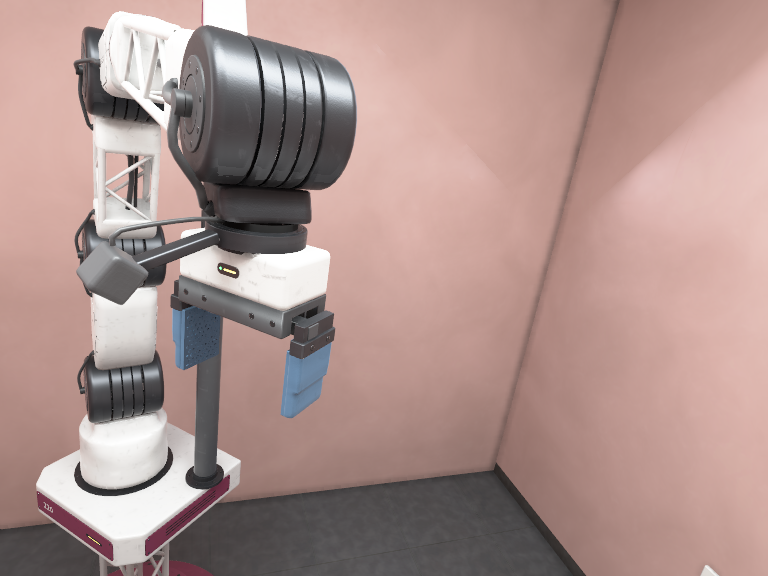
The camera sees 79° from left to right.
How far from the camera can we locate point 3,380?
1.541 m

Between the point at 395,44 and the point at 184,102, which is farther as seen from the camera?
the point at 395,44

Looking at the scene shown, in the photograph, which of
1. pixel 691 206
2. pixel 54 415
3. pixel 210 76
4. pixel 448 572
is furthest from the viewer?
pixel 448 572

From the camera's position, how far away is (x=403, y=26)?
1.565 m

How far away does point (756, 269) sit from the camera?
1.297 m

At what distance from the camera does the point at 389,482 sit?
2242 mm

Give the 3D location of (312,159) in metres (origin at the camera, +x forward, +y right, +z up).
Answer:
(0.296, -0.045, 0.081)

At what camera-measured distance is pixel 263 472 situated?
199.2 cm

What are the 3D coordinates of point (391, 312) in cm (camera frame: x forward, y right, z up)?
(192.6, 3.1, -10.1)

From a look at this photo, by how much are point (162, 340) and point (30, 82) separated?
86.2 cm

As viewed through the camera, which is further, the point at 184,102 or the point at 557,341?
the point at 557,341

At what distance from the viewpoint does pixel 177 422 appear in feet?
5.867

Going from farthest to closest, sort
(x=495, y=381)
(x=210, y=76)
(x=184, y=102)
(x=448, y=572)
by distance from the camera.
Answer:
(x=495, y=381), (x=448, y=572), (x=184, y=102), (x=210, y=76)

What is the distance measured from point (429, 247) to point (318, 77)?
5.283 feet

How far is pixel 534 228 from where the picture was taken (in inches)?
79.18

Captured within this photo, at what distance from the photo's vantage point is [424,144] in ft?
5.667

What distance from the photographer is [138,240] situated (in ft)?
2.968

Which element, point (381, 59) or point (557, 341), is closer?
point (381, 59)

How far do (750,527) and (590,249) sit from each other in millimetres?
1012

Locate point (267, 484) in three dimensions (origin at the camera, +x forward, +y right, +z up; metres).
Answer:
(2.019, -0.502, -0.846)

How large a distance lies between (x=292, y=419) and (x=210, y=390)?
938 mm

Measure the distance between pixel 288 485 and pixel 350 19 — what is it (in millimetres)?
1841

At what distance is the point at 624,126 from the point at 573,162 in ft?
0.851
